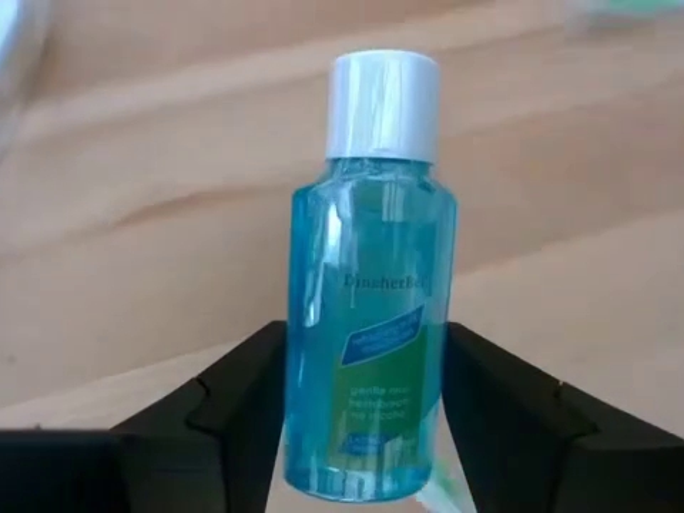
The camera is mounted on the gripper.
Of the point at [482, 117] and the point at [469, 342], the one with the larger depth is the point at [482, 117].
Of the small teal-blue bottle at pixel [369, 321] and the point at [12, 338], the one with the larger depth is the point at [12, 338].
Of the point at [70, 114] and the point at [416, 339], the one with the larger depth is the point at [70, 114].
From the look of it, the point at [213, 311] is 0.15 m from the camera.
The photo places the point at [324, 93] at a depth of 0.16 m.
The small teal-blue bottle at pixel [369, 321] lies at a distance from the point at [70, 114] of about 0.12 m.
